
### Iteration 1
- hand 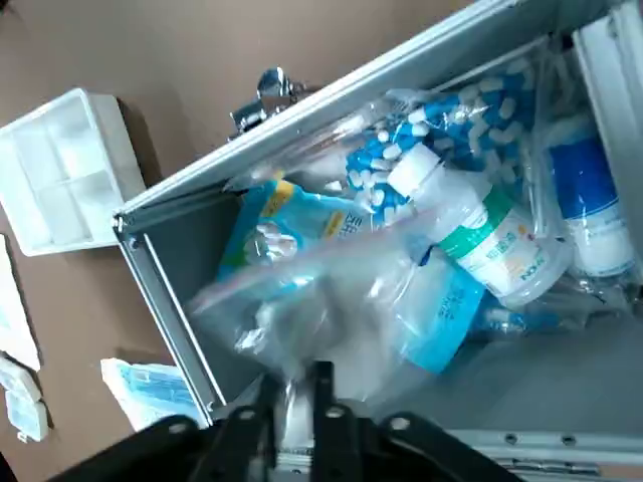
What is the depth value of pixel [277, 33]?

27.3 centimeters

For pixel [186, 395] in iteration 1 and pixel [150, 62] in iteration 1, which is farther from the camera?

Pixel [186, 395] in iteration 1

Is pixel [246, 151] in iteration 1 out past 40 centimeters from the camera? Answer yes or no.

No


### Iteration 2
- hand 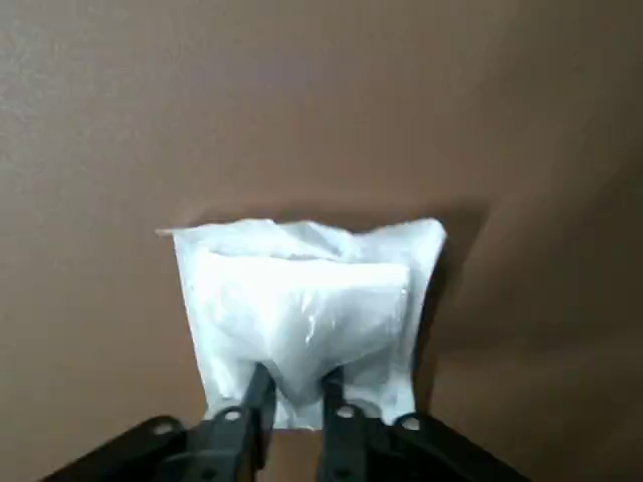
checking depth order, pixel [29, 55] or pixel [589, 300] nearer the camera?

Pixel [29, 55]

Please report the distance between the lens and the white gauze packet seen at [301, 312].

12.2 centimeters

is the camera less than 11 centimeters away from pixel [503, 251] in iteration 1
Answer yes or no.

No


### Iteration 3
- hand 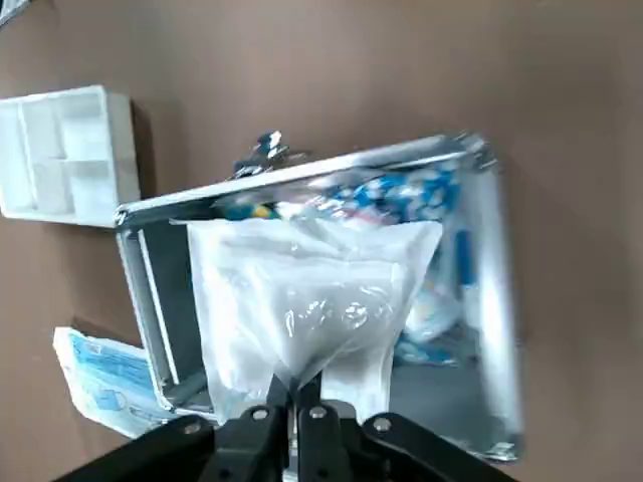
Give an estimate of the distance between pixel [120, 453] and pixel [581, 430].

31.5 centimeters

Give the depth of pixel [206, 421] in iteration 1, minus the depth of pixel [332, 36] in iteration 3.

-5.9 centimeters

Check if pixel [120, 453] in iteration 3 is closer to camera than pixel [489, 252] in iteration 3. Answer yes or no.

Yes


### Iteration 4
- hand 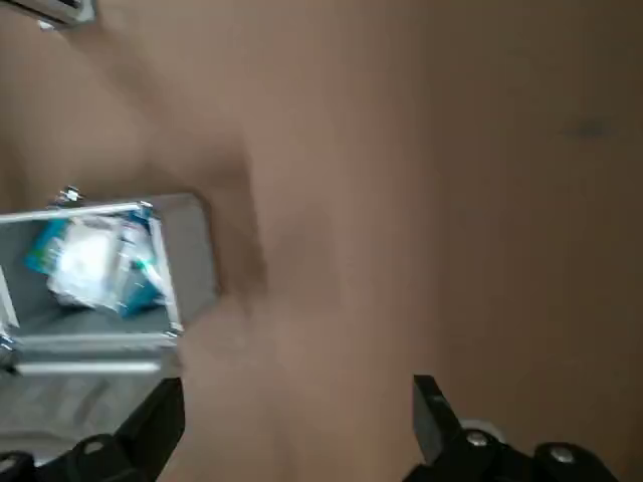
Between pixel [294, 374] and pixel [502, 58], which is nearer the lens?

Pixel [502, 58]

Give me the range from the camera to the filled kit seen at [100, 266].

51.3 centimeters

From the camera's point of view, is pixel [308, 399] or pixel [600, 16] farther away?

Pixel [308, 399]


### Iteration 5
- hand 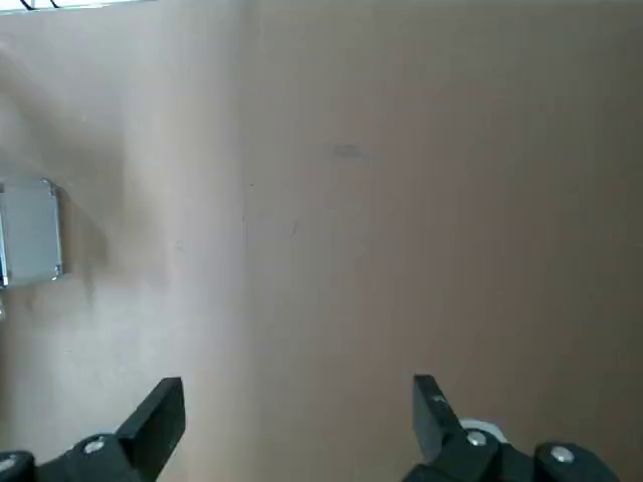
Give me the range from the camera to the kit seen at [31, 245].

57.7 centimeters

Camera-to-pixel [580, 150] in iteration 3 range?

24.9 centimeters

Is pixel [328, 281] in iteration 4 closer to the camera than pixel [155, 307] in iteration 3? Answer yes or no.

No

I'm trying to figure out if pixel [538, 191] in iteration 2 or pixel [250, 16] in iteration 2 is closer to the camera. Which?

Pixel [250, 16] in iteration 2

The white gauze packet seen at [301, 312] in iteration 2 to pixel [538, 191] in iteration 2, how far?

8.7 centimeters

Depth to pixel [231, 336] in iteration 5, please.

64.7 centimeters

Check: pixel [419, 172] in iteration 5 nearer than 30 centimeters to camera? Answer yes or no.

No

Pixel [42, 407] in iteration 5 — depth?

67.0 centimeters

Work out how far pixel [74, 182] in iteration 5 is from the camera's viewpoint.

64.1 centimeters

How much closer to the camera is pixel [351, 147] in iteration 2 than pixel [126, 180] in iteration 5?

51.5 centimeters

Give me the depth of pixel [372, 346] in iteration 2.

12.9 centimeters

